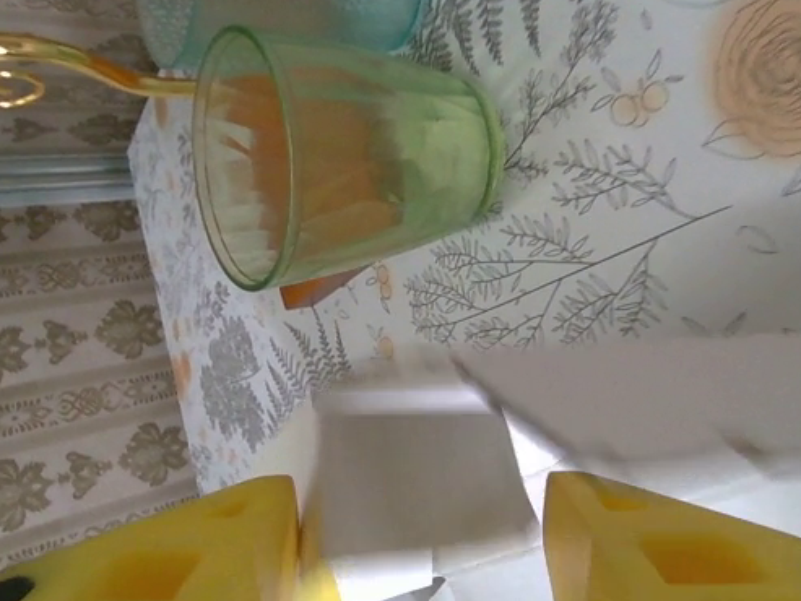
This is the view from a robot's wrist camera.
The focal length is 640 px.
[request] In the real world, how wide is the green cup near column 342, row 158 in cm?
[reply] 7.2 cm
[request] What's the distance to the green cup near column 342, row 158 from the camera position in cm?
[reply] 18.1 cm
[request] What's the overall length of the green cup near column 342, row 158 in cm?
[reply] 11.1 cm
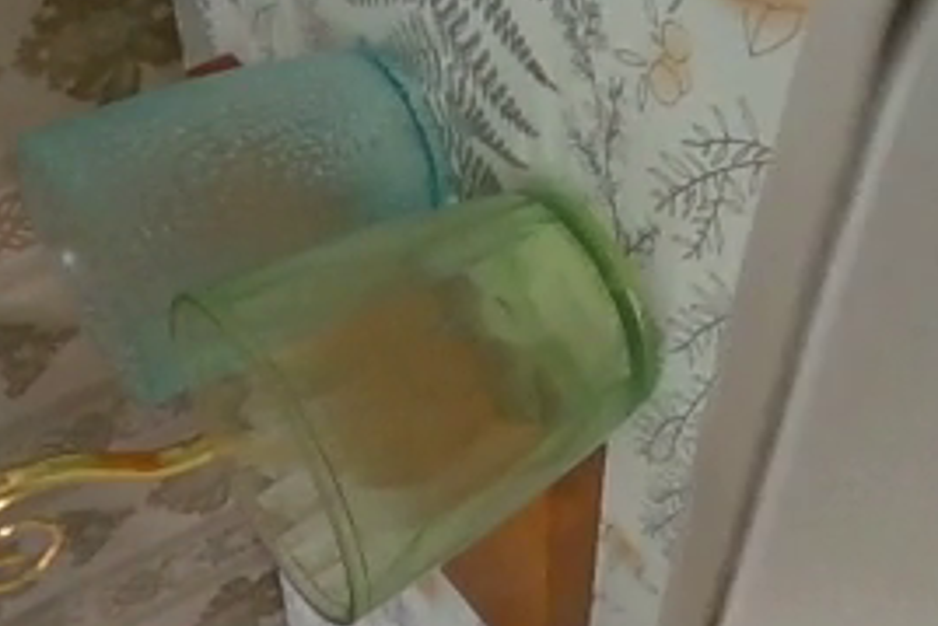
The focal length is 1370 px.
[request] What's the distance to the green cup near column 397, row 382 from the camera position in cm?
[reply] 28.3 cm
